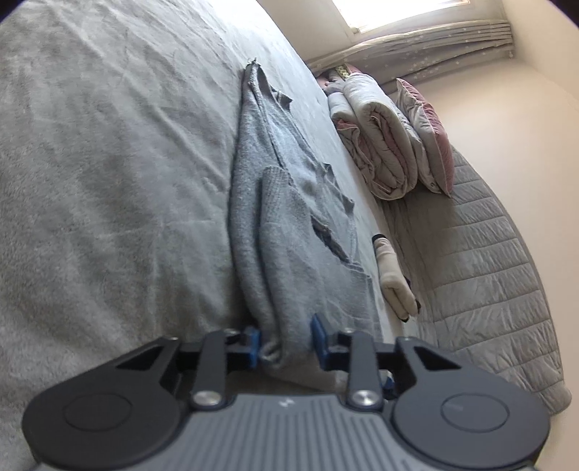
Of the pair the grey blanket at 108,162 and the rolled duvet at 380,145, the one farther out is the rolled duvet.
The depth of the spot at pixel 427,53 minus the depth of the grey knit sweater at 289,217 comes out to 147 cm.
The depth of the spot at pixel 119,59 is 10 cm.
